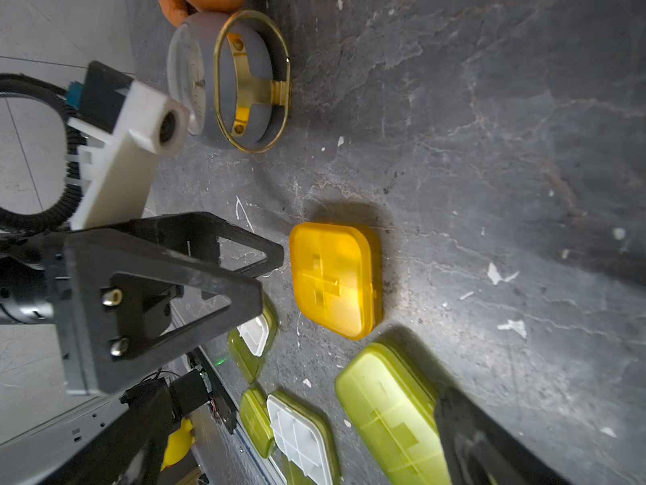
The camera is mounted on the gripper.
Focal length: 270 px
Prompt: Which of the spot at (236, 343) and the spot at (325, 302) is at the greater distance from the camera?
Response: The spot at (236, 343)

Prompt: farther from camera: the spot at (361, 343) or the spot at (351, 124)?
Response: The spot at (361, 343)

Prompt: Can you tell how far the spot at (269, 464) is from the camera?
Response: 40.3 centimetres

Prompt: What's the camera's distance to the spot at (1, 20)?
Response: 37.9 centimetres

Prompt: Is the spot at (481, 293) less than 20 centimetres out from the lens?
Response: Yes

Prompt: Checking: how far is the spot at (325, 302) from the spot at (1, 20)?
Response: 62.5 centimetres

